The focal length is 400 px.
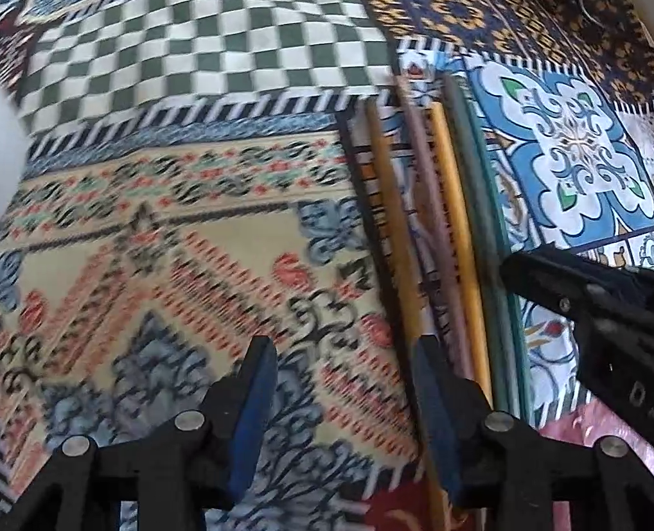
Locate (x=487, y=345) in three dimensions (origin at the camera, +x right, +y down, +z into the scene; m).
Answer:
(0.064, 0.033, 0.149)

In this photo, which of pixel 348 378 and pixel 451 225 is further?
pixel 451 225

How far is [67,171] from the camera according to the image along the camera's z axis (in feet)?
0.47

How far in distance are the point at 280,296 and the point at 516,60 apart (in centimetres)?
21.8

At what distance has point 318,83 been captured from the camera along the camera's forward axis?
179mm

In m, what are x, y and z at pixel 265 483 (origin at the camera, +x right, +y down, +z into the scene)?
(-0.022, 0.076, 0.122)

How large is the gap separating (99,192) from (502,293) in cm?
17.5

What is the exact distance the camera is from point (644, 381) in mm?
69

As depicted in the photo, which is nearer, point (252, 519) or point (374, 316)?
point (252, 519)

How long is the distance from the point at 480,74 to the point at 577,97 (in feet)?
0.29

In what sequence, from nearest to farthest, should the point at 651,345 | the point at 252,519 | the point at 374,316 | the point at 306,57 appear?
1. the point at 651,345
2. the point at 252,519
3. the point at 374,316
4. the point at 306,57

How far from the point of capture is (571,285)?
0.12 meters

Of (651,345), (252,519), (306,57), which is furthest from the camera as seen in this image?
(306,57)

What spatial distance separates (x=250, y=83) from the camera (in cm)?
17.3

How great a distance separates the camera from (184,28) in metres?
0.18

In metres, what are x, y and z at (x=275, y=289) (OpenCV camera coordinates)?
(-0.019, 0.009, 0.145)

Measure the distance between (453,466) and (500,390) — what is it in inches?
3.33

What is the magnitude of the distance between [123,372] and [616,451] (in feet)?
0.49

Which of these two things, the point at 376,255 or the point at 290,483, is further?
the point at 376,255

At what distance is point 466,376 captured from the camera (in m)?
0.14

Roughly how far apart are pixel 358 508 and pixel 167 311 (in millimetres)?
100

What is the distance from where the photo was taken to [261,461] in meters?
0.12

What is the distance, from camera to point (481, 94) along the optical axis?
19.6 cm
